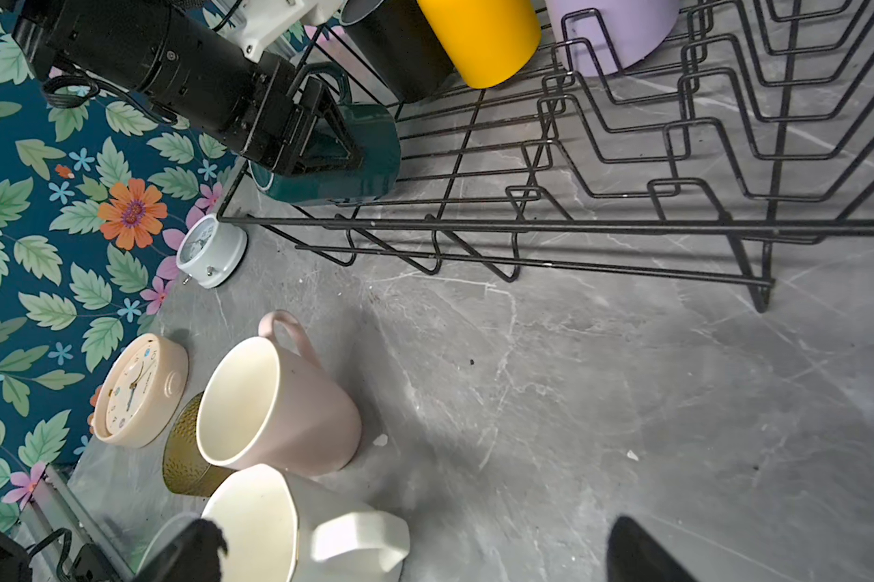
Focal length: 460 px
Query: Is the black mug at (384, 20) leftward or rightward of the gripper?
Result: Confirmed: left.
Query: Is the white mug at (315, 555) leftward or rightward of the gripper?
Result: Confirmed: left.
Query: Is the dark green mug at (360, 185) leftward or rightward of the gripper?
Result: Confirmed: left.
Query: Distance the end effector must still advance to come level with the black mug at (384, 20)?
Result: About 40.5 cm.
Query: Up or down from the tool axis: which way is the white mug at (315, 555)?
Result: Move down.
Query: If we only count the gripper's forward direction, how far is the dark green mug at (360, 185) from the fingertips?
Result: About 32.0 cm, forward only.
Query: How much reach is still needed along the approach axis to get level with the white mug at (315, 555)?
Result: Approx. 8.1 cm.
